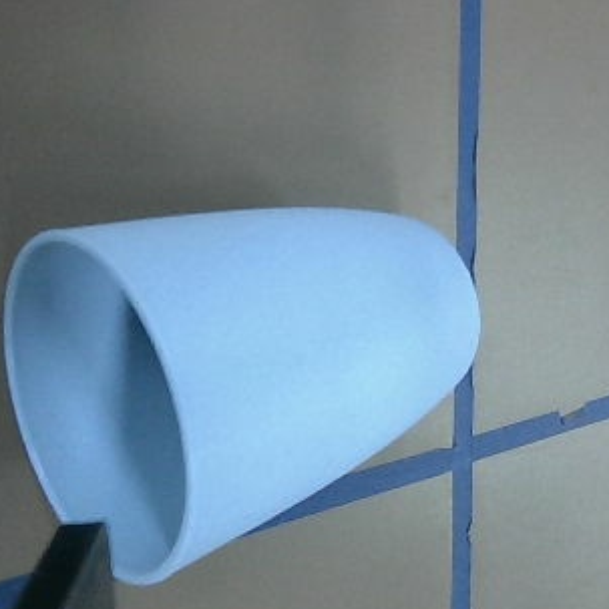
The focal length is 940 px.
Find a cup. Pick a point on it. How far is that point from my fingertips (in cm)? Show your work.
Where the fingertips would meet: pixel (391, 542), depth ≈ 15.9 cm
Cup: pixel (212, 366), depth ≈ 18.2 cm
Forward = object depth − fingertip depth = 18.2 − 15.9 = 2.3 cm
Right of the fingertips ≈ -3.3 cm
Down from the fingertips ≈ -2.9 cm
Distance = √(forward² + right² + down²) = √(2.3² + (-3.3)² + (-2.9)²) = 5.0 cm
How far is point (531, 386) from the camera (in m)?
0.355
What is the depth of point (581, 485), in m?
0.385
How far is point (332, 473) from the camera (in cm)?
22.2
